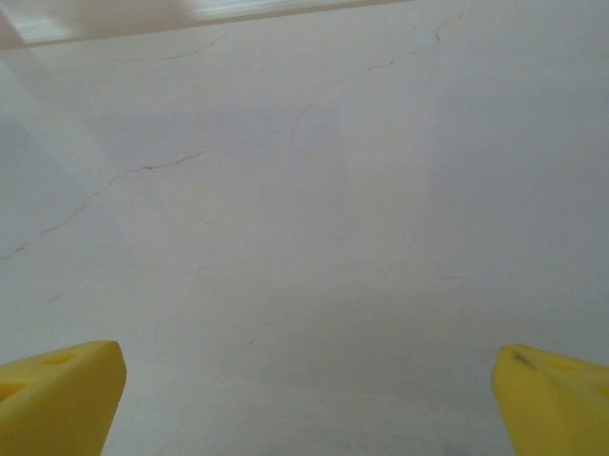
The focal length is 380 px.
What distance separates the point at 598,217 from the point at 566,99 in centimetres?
9.7

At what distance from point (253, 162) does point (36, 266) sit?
0.150m

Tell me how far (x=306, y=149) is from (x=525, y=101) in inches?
5.75

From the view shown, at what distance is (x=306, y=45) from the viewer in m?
0.340

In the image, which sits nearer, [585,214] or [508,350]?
[508,350]

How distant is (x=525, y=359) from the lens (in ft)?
0.266

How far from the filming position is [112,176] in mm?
273

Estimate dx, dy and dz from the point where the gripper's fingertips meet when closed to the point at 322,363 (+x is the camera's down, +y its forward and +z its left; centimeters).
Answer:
(2.5, 6.7, -0.7)

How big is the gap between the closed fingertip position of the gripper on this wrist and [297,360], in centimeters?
7.4

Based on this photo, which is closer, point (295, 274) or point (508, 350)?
point (508, 350)

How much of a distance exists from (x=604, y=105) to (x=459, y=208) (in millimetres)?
123

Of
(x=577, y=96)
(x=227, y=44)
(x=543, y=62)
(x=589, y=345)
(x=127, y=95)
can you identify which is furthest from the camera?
(x=227, y=44)

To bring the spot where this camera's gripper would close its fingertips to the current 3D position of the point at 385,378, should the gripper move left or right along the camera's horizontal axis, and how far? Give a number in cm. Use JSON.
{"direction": "right", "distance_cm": 3.3}

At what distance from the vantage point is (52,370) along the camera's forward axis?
7.4cm

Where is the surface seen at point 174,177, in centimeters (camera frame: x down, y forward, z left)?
(-3.5, 25.9, 8.9)

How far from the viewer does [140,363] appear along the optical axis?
0.177 m

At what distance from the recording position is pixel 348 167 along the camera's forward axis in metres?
0.233

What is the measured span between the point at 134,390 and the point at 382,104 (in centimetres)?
23.1

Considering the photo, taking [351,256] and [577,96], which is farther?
[577,96]

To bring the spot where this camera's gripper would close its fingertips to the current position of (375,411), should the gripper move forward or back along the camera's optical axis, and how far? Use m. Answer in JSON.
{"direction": "forward", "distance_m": 0.052}

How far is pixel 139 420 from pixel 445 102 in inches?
10.13

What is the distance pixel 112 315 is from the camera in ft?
0.644

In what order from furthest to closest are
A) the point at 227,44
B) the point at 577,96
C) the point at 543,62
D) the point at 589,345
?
1. the point at 227,44
2. the point at 543,62
3. the point at 577,96
4. the point at 589,345

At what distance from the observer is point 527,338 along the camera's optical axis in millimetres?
152

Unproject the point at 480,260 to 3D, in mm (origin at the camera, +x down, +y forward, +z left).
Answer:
(16, 178, -85)

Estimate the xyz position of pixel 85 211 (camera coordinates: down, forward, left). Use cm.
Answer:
(-1.1, 25.4, 14.9)

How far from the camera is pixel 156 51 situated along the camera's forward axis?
0.394 m
